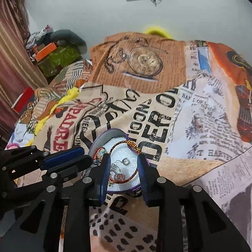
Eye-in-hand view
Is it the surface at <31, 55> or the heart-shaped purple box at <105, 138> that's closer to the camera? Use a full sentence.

From the camera's viewpoint, the closer of the surface at <31, 55> and the heart-shaped purple box at <105, 138> is the heart-shaped purple box at <105, 138>.

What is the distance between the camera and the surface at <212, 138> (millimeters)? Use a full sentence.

The surface at <212, 138> sits 148 millimeters from the camera.

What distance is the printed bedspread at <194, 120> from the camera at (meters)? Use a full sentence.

The printed bedspread at <194, 120> lies at roughly 0.19 meters from the camera.

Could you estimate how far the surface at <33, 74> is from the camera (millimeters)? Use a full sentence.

From the lens, the surface at <33, 74> is about 1176 millimeters away.

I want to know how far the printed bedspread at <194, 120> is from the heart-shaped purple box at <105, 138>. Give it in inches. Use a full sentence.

In the real scene, the printed bedspread at <194, 120> and the heart-shaped purple box at <105, 138> are separated by 6 inches, point to point.

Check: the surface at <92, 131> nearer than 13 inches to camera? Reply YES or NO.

YES

